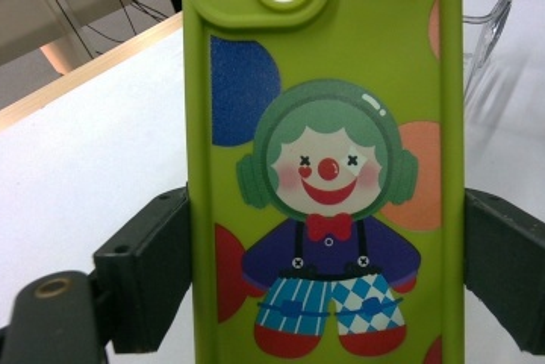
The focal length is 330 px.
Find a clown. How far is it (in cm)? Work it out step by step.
Position in the image: (326, 220)
Endpoints: (324, 81), (332, 317)
Size in pixels = √((332 - 324)² + (317 - 81)²) = 236 px
Real size ≈ 6.0 cm
Depth = focal length · real size / size in pixels = 330 · 6.0 / 236 = 8.4 cm
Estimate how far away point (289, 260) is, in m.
0.084
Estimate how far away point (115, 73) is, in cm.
36.4
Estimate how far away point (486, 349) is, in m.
0.151
